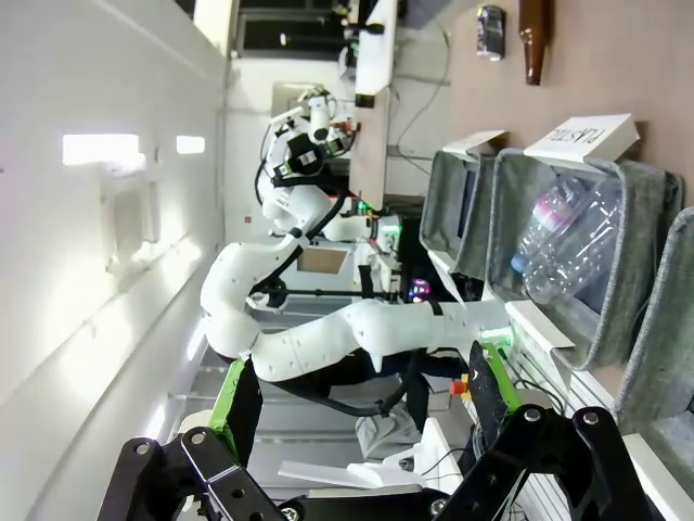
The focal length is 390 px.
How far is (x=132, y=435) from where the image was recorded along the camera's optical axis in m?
2.423

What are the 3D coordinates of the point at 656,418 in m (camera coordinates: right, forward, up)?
(0.297, 0.281, -0.147)

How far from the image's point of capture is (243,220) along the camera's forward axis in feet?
18.153

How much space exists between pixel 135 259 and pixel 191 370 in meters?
1.544

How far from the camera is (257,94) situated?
16.574 feet

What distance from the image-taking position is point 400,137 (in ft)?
6.578

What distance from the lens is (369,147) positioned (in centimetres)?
196.6

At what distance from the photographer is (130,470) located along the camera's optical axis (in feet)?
0.254

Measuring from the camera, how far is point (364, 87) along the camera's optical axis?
6.461 feet

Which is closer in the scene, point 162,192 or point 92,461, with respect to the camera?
point 92,461

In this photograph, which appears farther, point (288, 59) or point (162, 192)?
point (288, 59)

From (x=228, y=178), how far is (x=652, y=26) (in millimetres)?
5586

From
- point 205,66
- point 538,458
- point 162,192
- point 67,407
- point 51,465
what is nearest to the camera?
point 538,458

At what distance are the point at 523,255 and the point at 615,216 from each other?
18.0cm

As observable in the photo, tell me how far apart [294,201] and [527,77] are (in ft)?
1.926

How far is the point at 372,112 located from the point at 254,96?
384.1cm

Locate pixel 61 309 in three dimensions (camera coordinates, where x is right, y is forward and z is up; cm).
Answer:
(-163.9, 178.7, -23.9)

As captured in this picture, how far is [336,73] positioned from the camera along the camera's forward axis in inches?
196.68

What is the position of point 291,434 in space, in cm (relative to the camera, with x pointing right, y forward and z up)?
(-58.8, 353.9, -161.0)

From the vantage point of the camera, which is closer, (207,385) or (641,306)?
(641,306)

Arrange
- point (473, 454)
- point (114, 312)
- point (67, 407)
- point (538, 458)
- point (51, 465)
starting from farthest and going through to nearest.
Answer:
1. point (114, 312)
2. point (67, 407)
3. point (51, 465)
4. point (473, 454)
5. point (538, 458)

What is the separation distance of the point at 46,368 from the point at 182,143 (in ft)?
9.405

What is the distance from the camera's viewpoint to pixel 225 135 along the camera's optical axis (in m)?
5.179
